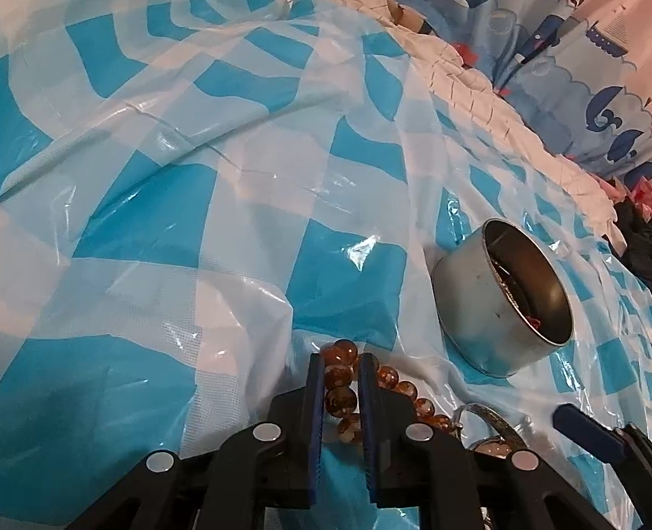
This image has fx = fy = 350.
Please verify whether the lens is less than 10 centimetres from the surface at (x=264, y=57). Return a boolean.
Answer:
False
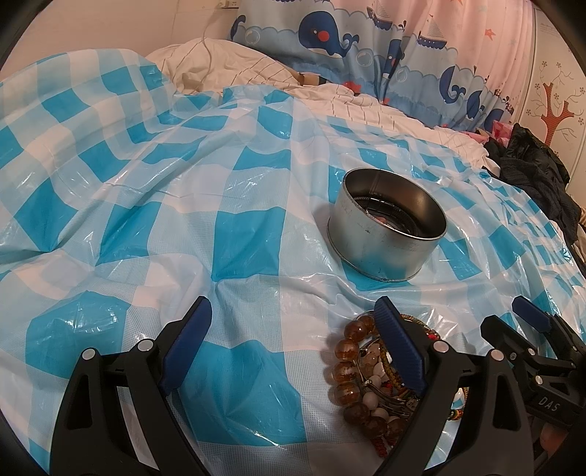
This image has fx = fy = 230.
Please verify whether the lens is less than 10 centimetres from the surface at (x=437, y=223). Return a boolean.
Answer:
False
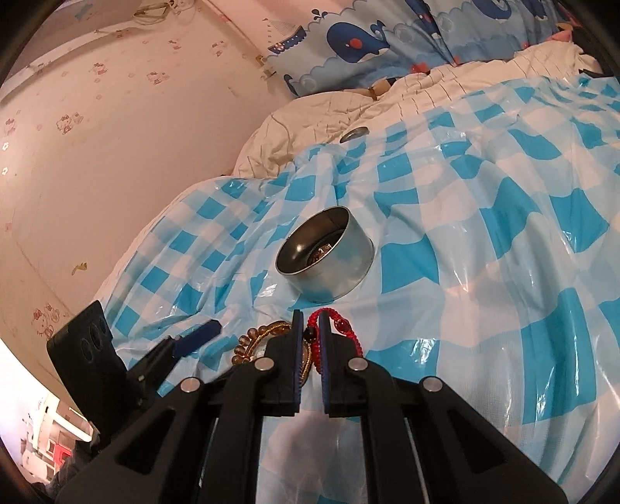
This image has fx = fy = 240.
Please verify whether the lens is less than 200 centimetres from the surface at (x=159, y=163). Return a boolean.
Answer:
True
